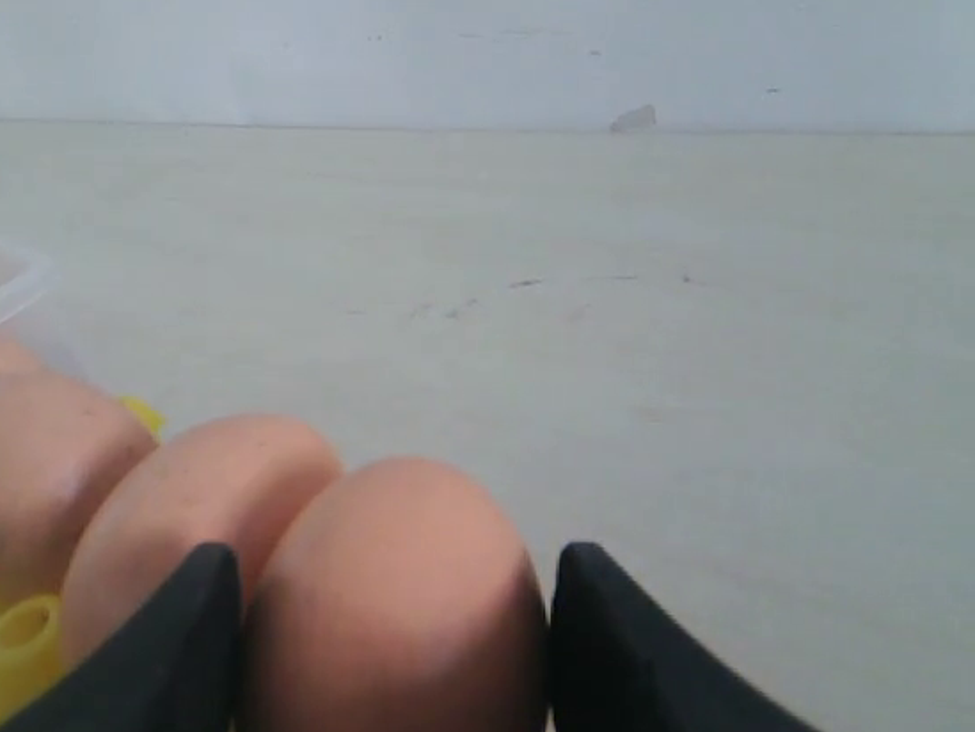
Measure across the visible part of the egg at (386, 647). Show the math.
True size ~ 3.7 cm
Edge pixels: (244, 647), (546, 647)
Size in pixels = 546 - 244 = 302 px
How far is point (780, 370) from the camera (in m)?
0.236
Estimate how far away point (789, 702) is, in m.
0.163
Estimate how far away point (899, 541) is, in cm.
18.4
